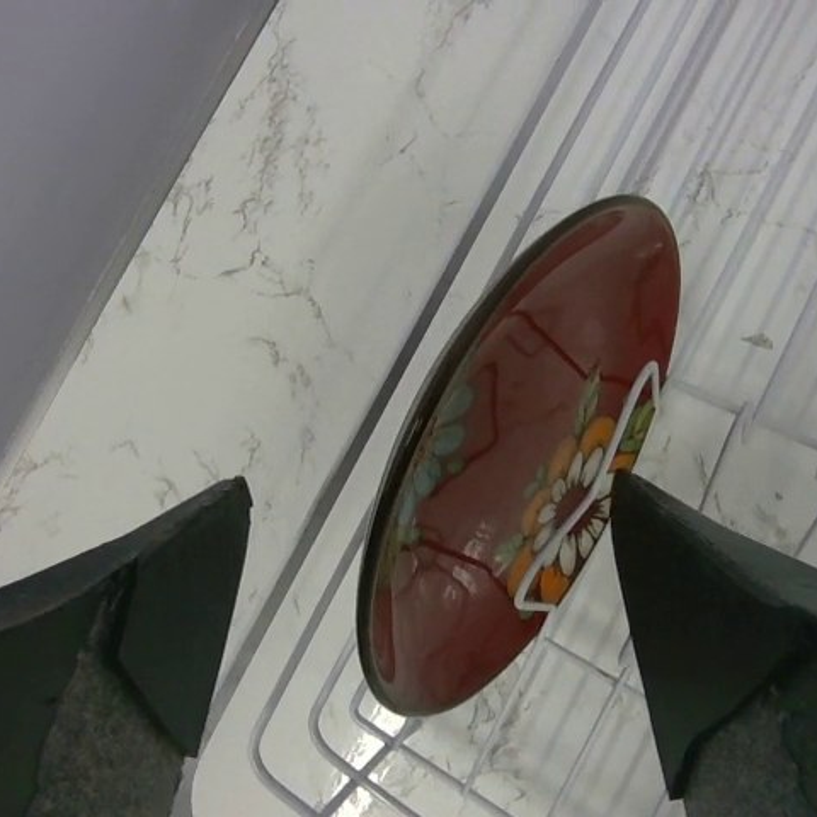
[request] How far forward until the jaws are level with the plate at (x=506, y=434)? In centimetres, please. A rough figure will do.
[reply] About 3 cm, forward only.
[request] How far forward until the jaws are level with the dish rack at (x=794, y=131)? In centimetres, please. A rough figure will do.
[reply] About 19 cm, forward only.
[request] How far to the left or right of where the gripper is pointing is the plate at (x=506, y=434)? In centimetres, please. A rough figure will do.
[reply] Close to 2 cm to the right.
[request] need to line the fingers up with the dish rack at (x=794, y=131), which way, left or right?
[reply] Easy: right.
